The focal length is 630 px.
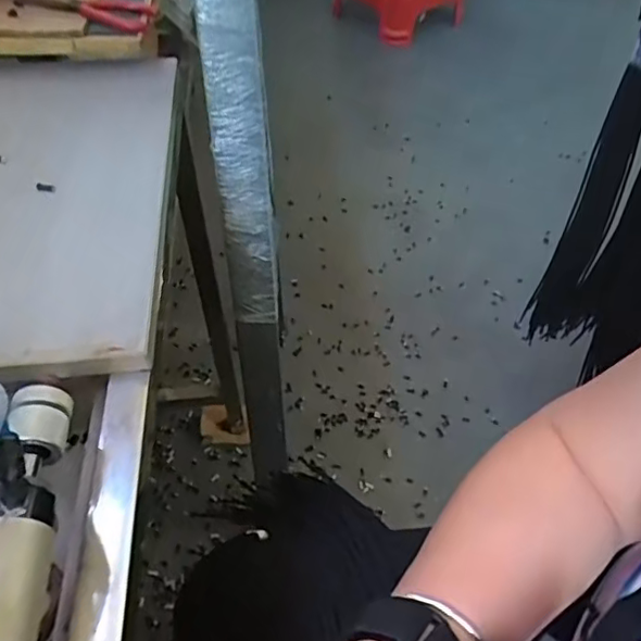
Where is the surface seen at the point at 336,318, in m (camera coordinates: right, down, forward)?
(0.034, -0.003, 1.335)

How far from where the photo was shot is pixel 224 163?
59.4 cm

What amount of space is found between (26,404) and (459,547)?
0.746 ft

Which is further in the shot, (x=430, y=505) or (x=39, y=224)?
(x=430, y=505)

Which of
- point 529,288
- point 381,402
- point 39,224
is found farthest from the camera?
point 529,288

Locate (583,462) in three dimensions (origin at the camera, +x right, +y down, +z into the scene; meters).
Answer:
(0.136, 0.073, 0.320)

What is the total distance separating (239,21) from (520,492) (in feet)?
1.396

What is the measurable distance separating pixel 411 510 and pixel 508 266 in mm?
634

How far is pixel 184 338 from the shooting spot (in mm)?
1314

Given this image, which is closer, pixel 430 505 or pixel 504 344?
pixel 430 505

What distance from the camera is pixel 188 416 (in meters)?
1.165

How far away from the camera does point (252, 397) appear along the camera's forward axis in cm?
80.4

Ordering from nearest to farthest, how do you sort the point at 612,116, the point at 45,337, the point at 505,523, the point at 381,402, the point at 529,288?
the point at 505,523, the point at 45,337, the point at 612,116, the point at 381,402, the point at 529,288

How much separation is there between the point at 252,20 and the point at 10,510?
0.417 metres

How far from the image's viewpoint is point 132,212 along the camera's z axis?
18.23 inches

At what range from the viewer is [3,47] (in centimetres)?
57.5

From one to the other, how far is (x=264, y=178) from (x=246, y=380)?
0.283m

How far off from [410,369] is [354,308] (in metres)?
0.202

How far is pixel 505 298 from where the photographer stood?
4.635 feet

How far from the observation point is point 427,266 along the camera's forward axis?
1.421 metres

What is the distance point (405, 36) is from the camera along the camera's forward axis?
6.621 feet

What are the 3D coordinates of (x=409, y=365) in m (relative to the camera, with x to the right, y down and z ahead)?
(0.175, 0.089, 1.240)

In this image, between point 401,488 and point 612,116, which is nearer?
point 612,116
